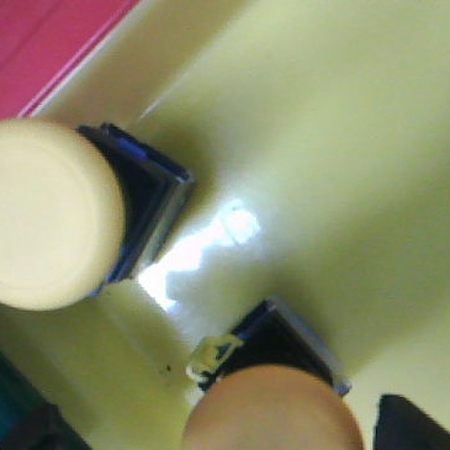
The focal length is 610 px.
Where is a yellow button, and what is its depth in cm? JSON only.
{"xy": [31, 200], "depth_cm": 12.1}
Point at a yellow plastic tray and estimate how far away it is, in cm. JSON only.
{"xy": [398, 159], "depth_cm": 18.2}
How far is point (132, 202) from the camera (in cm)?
15.3
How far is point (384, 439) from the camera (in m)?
0.11
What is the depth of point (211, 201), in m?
0.19
